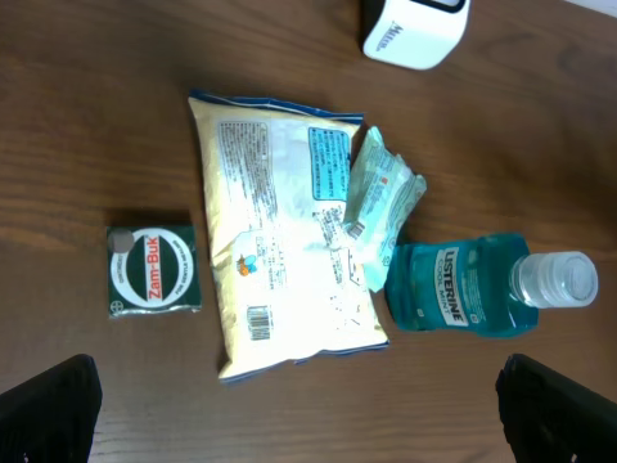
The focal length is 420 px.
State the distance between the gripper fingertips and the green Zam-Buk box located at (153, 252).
Roughly 22.2 centimetres.
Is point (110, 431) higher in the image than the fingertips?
No.
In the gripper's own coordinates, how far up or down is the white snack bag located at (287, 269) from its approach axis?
The gripper's vertical error to the white snack bag located at (287, 269), expressed in its own frame, is 8.8 centimetres down.
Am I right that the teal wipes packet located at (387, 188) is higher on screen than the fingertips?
Yes.
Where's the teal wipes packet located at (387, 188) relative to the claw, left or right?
Right, no doubt.
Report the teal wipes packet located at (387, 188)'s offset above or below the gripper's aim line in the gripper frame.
In the gripper's frame, the vertical correction needed to align with the teal wipes packet located at (387, 188) is 5.3 centimetres down.
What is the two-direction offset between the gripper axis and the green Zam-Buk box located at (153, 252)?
Shift 9.9 centimetres to the left and 7.0 centimetres down.
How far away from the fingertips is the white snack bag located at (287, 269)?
approx 21.3 centimetres
